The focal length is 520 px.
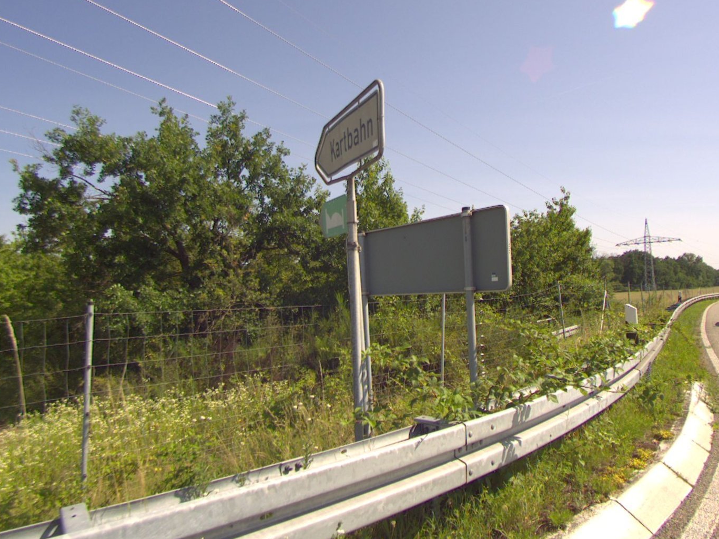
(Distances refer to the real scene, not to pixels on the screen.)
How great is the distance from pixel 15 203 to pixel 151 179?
3.66 m

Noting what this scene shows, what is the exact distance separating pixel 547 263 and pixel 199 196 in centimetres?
1402

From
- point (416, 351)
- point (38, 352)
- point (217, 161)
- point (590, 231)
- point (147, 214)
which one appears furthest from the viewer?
point (590, 231)

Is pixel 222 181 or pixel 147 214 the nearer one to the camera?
pixel 147 214

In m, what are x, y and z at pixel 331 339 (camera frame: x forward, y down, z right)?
(10.17, 1.31, -0.55)

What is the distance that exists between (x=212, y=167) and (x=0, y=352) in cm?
1023

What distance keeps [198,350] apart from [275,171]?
4733mm

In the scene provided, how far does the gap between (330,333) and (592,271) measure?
18.4m

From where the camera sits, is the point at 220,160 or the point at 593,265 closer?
the point at 220,160

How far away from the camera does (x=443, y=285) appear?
213 inches

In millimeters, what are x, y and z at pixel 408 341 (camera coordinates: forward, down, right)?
(10027, 1328, 937)

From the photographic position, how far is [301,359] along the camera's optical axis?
9984 millimetres

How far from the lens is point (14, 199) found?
1271 centimetres

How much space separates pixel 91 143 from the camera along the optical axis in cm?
1250

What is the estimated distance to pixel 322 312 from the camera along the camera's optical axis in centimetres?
1281

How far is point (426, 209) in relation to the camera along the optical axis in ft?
41.1

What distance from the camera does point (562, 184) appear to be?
20839 millimetres

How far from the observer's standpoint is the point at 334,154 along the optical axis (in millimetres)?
3779

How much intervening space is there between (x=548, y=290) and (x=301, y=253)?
1364 cm

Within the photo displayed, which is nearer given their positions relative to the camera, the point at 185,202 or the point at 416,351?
the point at 416,351

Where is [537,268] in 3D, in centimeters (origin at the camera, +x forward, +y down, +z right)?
(2461, -5, 830)

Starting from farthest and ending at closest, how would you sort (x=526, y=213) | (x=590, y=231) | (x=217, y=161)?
(x=590, y=231) → (x=526, y=213) → (x=217, y=161)

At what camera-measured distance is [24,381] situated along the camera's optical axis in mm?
11261
